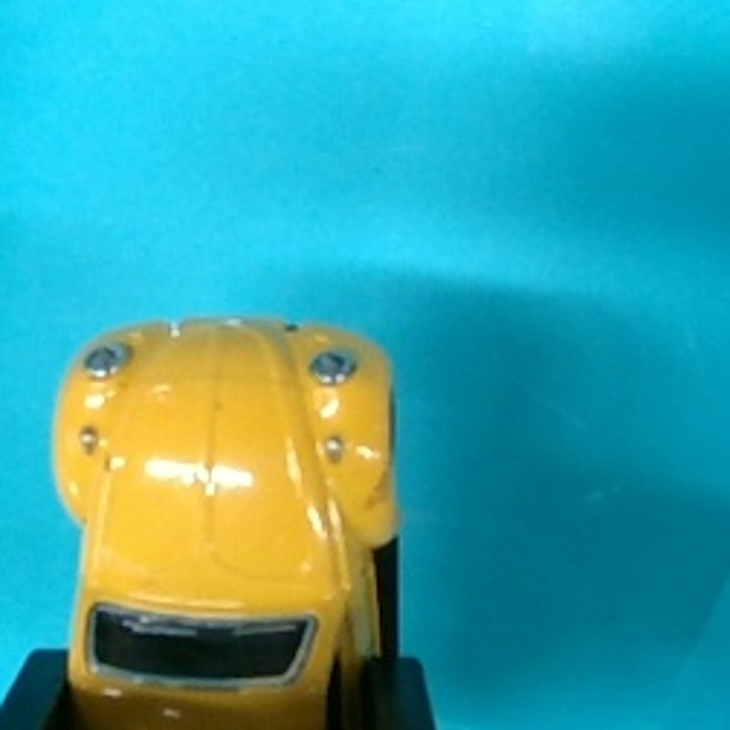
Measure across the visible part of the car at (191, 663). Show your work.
True size: about 4.4 cm
Opposite edges: (67, 667), (388, 659)
Apparent size = sqrt((388 - 67)^2 + (667 - 659)^2) = 321 px
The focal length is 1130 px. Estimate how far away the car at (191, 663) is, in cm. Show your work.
Distance from the camera = focal length * true size / apparent size = 1130 * 4.4 / 321 = 15.5 cm
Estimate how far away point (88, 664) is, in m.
0.143
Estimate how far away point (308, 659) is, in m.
0.140
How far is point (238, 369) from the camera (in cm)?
15.0
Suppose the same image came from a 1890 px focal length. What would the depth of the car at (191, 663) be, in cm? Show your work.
Distance from the camera = focal length * true size / apparent size = 1890 * 4.4 / 321 = 25.9 cm
